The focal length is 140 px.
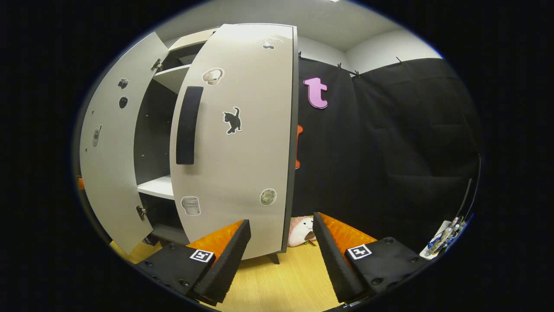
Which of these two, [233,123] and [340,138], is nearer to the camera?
[233,123]

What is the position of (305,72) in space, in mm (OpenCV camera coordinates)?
(208, -734, 827)

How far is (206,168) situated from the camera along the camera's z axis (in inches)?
10.02

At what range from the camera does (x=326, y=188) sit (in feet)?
2.819

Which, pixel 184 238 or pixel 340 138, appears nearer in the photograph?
pixel 184 238

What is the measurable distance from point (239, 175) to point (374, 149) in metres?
0.933

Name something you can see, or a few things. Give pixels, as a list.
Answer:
- tall handle (187, 125)

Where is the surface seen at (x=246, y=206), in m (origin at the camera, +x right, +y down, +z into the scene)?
(-0.074, 0.125, 0.303)

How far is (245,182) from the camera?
29.6 centimetres

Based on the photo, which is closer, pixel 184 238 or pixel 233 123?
pixel 233 123

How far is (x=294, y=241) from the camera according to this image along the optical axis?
52.7 centimetres

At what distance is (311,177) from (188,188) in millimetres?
720

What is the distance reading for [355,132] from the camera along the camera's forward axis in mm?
885

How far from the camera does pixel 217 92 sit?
0.805 feet

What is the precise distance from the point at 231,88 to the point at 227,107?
56mm

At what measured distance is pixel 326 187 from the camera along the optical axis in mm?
860

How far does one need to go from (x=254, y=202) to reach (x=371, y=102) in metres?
1.111

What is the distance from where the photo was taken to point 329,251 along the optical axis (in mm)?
76
